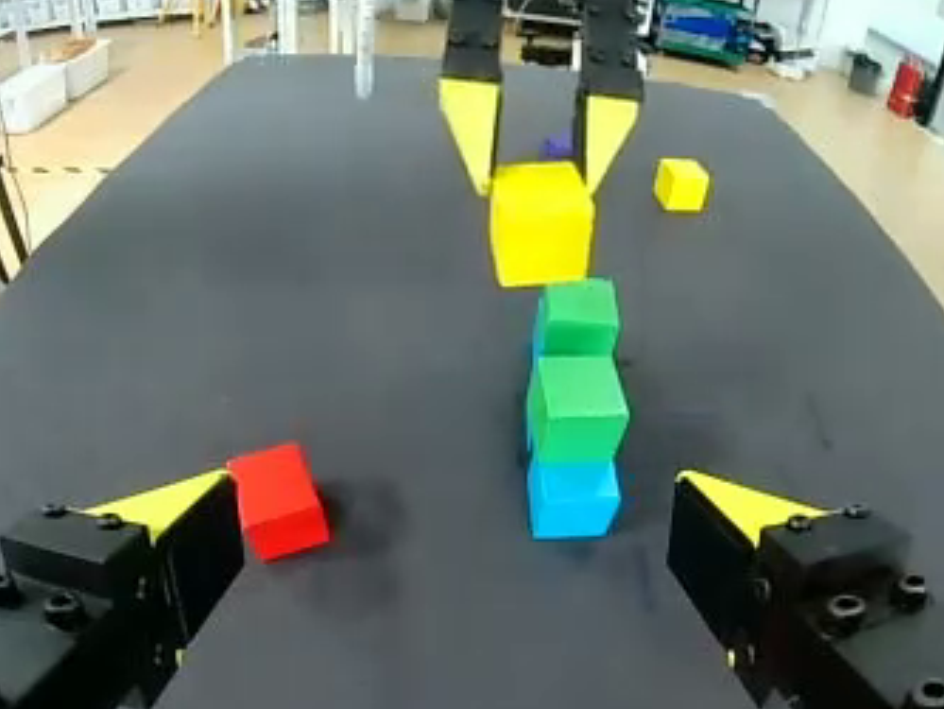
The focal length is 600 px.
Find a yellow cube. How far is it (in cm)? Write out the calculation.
Position in the image: (537, 199)
Endpoints: (542, 163), (542, 282)
Apparent size = 282 - 163 = 119 px
True size: about 4.1 cm
Depth = focal length * true size / apparent size = 600 * 4.1 / 119 = 20.7 cm
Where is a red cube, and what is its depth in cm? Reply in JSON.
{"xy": [279, 503], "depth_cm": 19.2}
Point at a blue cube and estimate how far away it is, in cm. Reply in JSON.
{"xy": [576, 497], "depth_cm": 20.8}
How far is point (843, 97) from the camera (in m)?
3.445
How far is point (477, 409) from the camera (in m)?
0.274
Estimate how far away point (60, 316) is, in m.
0.294
